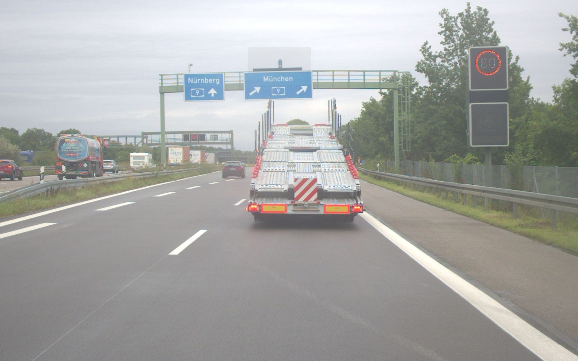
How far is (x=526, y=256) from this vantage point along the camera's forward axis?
17.1 meters

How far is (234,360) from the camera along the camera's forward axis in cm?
798

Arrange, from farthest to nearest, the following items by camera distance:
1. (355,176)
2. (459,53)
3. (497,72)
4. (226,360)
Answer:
(459,53) > (497,72) > (355,176) > (226,360)

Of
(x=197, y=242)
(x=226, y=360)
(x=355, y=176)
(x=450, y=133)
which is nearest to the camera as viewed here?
(x=226, y=360)

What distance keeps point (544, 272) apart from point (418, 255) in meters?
2.77

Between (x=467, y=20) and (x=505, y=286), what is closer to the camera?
(x=505, y=286)

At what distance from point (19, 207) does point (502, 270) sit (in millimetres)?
16213

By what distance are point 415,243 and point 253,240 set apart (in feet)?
9.95

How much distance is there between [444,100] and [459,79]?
210 cm

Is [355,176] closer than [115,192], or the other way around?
[355,176]

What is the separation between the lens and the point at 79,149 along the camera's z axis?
76261 mm

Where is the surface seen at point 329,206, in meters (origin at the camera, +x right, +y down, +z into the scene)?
(0.90, 0.64, 21.97)

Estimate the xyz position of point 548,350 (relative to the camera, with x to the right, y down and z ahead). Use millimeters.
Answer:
(2159, 1419, 8510)

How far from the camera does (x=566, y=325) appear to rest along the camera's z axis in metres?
9.79

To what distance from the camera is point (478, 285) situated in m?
12.9

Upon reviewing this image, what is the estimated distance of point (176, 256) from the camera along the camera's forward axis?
16174 mm

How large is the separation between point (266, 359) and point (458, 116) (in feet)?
192

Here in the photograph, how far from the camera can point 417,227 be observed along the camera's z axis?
23.9 m

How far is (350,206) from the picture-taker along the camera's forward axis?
21.8m

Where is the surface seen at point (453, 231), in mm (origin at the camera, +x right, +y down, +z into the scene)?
(3684, 1206, 22863)

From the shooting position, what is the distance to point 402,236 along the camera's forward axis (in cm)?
2098

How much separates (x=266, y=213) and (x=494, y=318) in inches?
467

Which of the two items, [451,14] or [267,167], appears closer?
[267,167]
